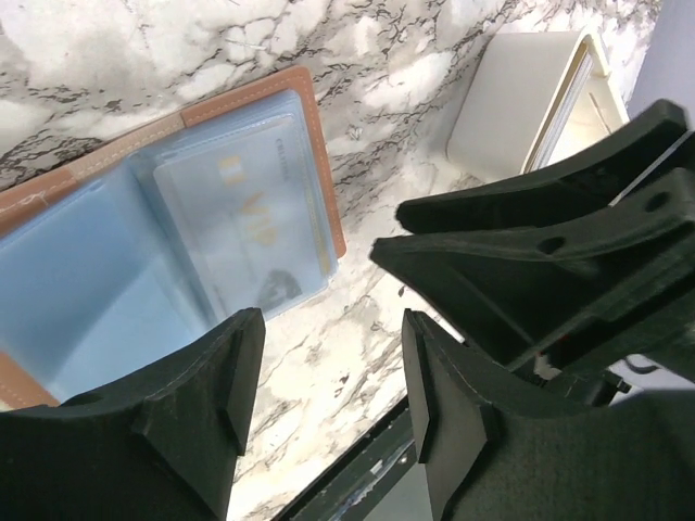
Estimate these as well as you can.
Along the camera's viewing axis, point column 171, row 339 is 181 mm out.
Measured from the camera, point column 504, row 295 is 174 mm away.
The range offset of point column 378, row 397 beyond point column 402, row 280 is 179 mm.
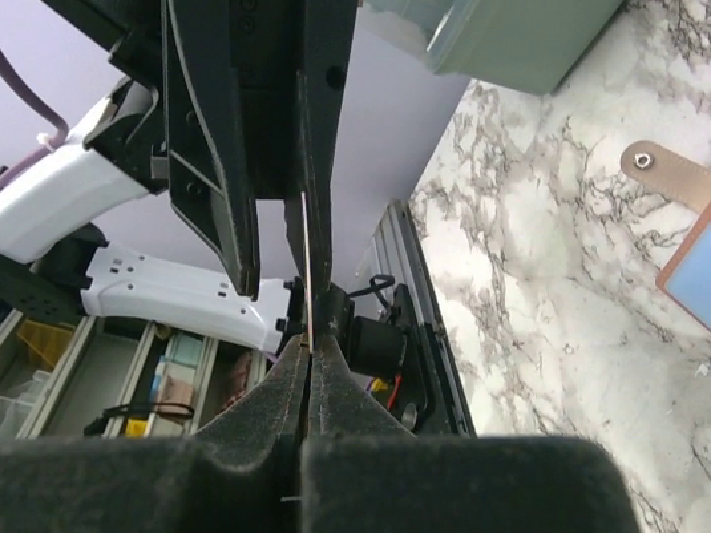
Along the camera's viewing axis, point column 651, row 505 is 257 mm out.
Measured from the camera, point column 703, row 59 is 310 mm away.
The range offset of point column 528, row 160 beyond point column 259, row 97 is 250 mm.
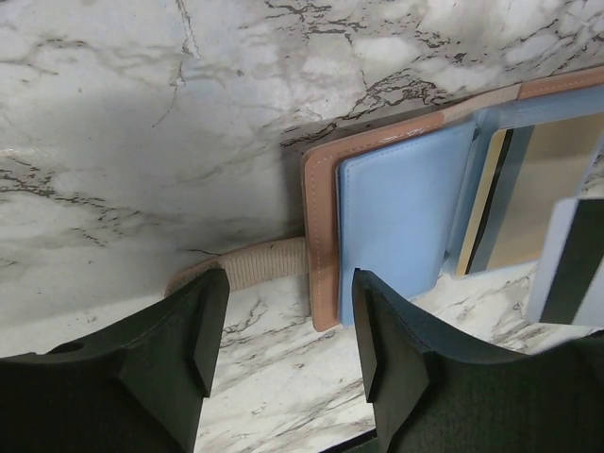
Along the camera's viewing axis, point column 496, row 342 is 320 mm out.
Measured from the camera, point column 190, row 292 is 113 mm away.
The range offset of point column 113, row 226 beyond point column 179, row 430 is 27 mm.
